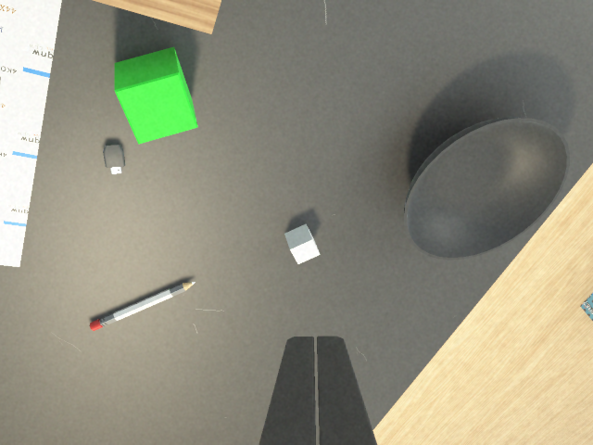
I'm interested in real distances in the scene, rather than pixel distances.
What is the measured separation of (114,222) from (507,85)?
0.362 m

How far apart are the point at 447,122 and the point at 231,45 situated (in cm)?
20.9

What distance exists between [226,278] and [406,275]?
20.7cm

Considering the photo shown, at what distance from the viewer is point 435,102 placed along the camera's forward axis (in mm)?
462

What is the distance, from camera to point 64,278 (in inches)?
19.20

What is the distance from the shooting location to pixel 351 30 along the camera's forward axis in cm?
40.0

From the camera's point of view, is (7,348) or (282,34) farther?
(7,348)

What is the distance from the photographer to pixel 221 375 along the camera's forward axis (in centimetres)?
64.8

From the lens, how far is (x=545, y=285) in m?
2.209

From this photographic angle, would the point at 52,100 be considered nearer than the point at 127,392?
Yes

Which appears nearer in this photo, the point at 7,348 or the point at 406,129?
the point at 406,129

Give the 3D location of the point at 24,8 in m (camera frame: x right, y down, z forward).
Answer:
(-0.171, -0.135, 0.336)

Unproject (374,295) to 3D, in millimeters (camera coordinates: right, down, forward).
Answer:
(90, 84, 618)

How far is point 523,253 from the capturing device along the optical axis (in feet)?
6.661

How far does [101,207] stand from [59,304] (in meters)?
0.125

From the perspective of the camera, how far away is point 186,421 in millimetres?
694

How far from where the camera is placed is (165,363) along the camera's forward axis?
60.5 cm

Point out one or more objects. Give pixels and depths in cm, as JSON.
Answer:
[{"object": "plug", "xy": [114, 157], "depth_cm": 41.4}, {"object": "bowl", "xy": [485, 187], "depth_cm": 54.1}, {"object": "pencil", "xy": [140, 306], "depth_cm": 52.4}, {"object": "block", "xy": [301, 244], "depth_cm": 50.2}, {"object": "cube", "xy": [154, 95], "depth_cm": 35.0}]
